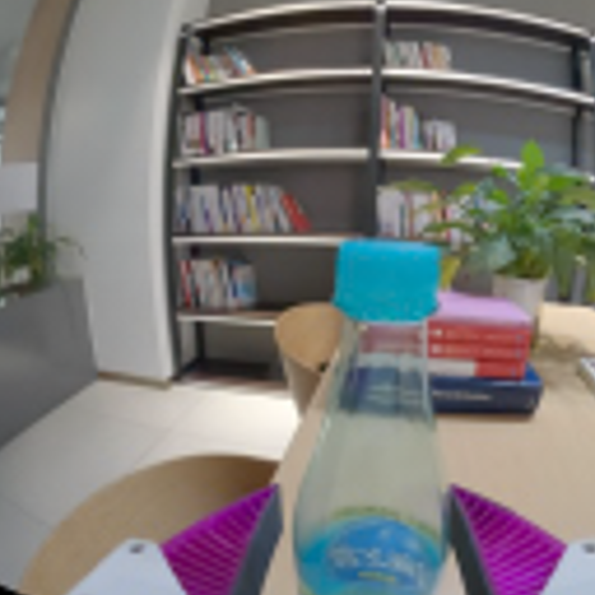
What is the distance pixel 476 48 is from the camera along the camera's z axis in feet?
5.685

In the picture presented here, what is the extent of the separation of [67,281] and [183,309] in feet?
2.464

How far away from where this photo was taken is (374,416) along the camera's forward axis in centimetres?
11.3

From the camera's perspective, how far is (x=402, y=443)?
112 millimetres

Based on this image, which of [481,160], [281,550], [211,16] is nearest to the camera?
[281,550]

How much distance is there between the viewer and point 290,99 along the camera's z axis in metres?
2.063

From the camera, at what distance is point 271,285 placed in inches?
92.71

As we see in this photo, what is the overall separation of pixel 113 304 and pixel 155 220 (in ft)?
1.854

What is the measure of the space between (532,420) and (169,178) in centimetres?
208.2

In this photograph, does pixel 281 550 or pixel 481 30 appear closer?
pixel 281 550

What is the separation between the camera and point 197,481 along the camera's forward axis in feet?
1.363

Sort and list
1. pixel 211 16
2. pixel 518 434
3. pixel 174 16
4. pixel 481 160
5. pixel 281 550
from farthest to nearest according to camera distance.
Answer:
pixel 211 16 → pixel 174 16 → pixel 481 160 → pixel 518 434 → pixel 281 550

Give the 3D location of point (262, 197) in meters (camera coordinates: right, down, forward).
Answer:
(-0.189, -0.515, 2.054)

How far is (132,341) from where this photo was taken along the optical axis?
2254mm

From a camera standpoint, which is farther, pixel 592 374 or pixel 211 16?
pixel 211 16

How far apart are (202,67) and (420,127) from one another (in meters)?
1.246

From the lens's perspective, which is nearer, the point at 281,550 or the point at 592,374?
the point at 281,550

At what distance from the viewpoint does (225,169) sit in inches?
88.75

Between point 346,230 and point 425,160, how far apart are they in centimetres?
56.1

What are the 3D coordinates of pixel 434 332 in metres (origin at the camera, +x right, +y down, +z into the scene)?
(0.157, 0.039, 0.448)

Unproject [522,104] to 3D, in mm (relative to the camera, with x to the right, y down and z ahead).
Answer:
(1142, -1069, 1741)

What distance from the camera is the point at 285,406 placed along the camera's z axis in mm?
2054

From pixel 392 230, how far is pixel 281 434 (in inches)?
43.23
